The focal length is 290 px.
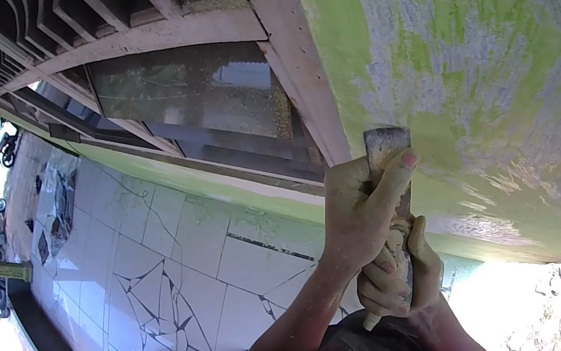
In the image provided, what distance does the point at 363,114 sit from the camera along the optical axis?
0.209 metres

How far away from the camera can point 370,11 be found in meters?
0.108

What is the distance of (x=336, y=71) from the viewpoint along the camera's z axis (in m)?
0.165

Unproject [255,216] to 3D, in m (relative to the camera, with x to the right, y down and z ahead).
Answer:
(-0.195, 0.317, 2.214)

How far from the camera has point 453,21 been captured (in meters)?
0.093

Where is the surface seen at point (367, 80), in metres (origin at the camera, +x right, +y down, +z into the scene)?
(0.051, -0.059, 0.163)

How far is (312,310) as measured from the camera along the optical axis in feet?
0.909

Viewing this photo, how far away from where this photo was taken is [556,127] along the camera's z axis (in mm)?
114

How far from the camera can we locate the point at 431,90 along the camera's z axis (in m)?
0.147

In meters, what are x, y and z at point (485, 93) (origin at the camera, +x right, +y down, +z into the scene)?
(0.111, -0.049, 0.125)

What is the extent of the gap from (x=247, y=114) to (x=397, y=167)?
0.193 m

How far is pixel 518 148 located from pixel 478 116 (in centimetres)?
5.6

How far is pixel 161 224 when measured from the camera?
2.495 meters

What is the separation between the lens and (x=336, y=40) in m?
0.136

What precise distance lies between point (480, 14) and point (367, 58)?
68 millimetres
